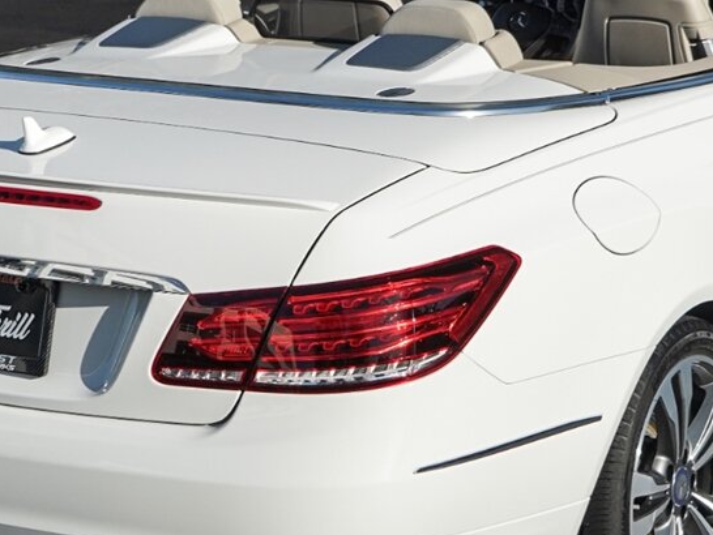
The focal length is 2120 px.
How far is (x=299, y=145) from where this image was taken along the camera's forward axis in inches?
164

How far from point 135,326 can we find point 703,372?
1.29 metres

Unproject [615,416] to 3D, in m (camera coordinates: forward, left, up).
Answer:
(4.13, -0.51, -0.29)

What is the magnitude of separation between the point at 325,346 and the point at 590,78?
4.25ft

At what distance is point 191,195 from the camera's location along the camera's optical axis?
13.0 feet

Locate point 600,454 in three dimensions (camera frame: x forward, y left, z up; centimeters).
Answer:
(411, -47, -36)

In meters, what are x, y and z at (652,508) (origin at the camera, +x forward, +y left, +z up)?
(4.43, -0.62, -0.51)

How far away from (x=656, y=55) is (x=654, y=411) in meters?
1.03

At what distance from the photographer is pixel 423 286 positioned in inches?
151

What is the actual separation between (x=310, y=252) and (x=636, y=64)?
1.54 meters

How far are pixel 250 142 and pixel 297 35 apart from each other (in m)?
1.39

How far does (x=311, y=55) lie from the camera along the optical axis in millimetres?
5028

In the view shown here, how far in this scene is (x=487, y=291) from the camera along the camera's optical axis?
3.88 metres

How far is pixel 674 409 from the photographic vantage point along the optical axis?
4419mm

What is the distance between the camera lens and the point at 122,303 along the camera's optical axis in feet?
12.9

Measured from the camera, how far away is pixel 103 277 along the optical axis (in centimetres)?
391

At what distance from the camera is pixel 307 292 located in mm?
3783

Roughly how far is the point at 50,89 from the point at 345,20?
3.43 feet
